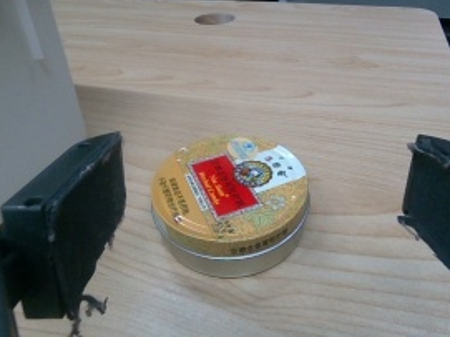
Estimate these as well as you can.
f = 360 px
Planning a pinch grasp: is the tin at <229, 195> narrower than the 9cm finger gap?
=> Yep
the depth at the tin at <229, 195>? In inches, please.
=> 6.2in
